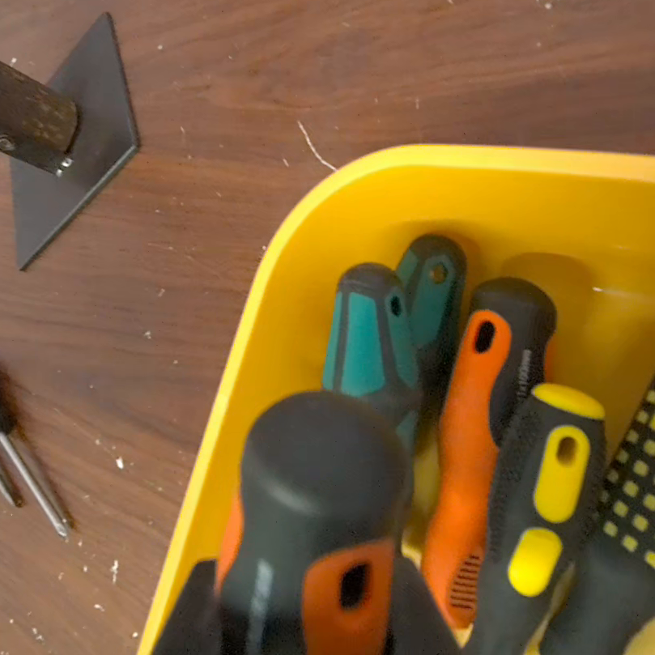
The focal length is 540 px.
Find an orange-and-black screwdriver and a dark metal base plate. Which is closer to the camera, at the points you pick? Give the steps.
Orange-and-black screwdriver: at (321, 526), depth ≈ 6.4 cm
Dark metal base plate: at (78, 146), depth ≈ 41.2 cm
Compare the depths: 6.4 < 41.2
Answer: orange-and-black screwdriver
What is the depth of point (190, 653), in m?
0.068
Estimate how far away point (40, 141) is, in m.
0.395
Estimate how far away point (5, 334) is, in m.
0.424
